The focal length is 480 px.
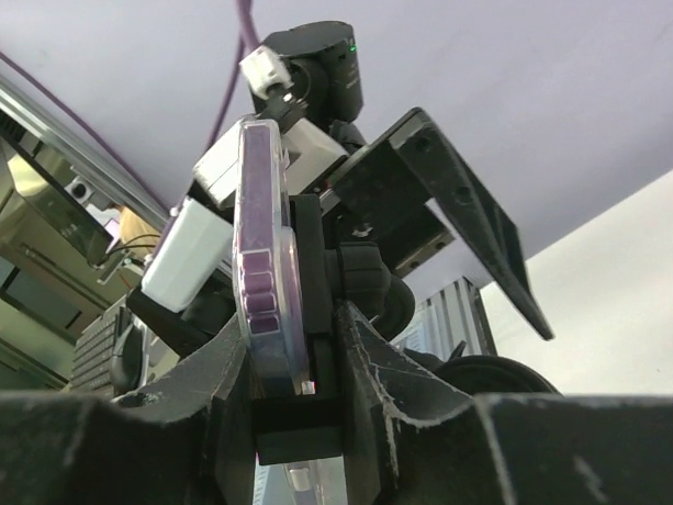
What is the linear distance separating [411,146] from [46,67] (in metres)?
0.689

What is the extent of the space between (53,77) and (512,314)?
766 millimetres

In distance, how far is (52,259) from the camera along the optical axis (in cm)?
521.3

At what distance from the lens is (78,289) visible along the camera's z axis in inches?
211.06

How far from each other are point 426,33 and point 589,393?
47.7 centimetres

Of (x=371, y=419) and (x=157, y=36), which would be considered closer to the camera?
(x=371, y=419)

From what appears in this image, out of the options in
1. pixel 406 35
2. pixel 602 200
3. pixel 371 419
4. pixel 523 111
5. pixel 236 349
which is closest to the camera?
pixel 371 419

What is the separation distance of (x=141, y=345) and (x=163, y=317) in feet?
0.639

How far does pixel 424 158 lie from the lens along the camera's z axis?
0.235m

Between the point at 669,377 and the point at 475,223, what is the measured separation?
14.83 inches

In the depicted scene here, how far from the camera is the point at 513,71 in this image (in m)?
0.650

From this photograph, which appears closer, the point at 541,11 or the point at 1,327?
the point at 541,11

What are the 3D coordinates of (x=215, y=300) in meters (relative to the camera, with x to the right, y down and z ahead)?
(-0.139, 0.055, 0.536)

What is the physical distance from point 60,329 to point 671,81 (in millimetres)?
6234

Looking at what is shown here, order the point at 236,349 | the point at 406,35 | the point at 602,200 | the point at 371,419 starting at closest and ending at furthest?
the point at 371,419
the point at 236,349
the point at 406,35
the point at 602,200

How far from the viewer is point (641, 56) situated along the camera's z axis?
63.0 centimetres

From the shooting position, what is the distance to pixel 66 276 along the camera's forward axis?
5297 millimetres

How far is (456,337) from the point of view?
29.25 inches

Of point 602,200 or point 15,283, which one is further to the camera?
point 15,283

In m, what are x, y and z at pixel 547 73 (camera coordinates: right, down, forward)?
(0.279, -0.238, 0.648)

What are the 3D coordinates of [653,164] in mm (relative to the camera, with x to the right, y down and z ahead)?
(452, -126, 705)

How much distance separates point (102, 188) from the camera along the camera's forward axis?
76.0 cm

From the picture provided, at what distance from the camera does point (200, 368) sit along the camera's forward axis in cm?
8.8
